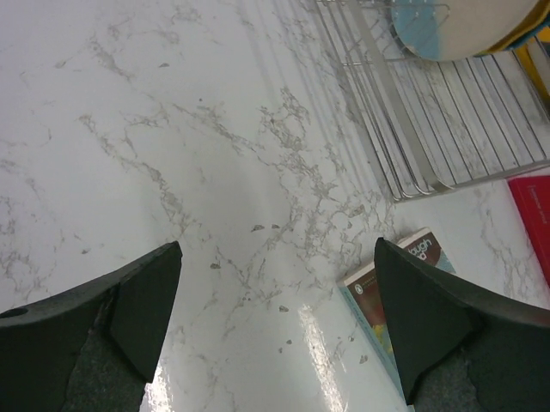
Q: Quick one: depth of the cream plate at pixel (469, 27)?
(A) 8.4 inches
(B) 16.8 inches
(C) 33.6 inches
A: B
Q: Which side would I find the cream plate on relative to my fingers, left or right?
(A) left
(B) right
A: B
